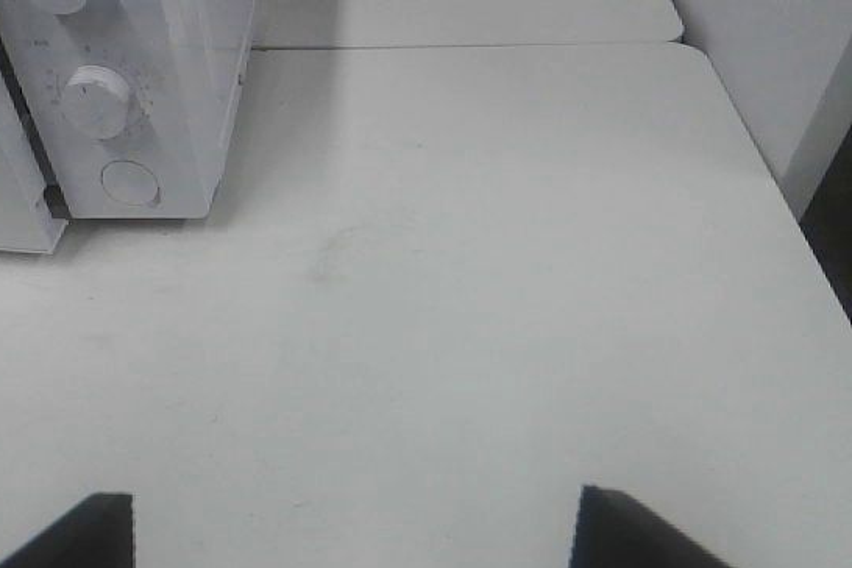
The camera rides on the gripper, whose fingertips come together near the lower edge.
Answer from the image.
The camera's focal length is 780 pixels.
Prompt: Does the white dial at (97, 97) sit on the left-hand side of the gripper in this picture?
1) Yes 2) No
Response: 1

Prompt: Is the round release button at (128, 183) inside 20 centimetres of the manipulator's finger tips?
1) Yes 2) No
Response: 2

Prompt: How far to the left or right of where the gripper is pointing is the microwave at (11, 117)?
1) 19.6 centimetres to the left 2) 19.6 centimetres to the right
Response: 1

Prompt: how far do I still have to push forward to be even with the white dial at (97, 97)
1) 35.7 centimetres 2) 50.1 centimetres
Response: 1

Prompt: how far forward along the approach axis is the microwave at (11, 117) relative to the finger tips
1) 39.1 centimetres 2) 18.9 centimetres 3) 80.9 centimetres
Response: 1

Prompt: How much higher or lower than the tool line is the microwave at (11, 117), as seen by the wrist camera?
1) 3.1 centimetres up 2) 3.1 centimetres down
Response: 1

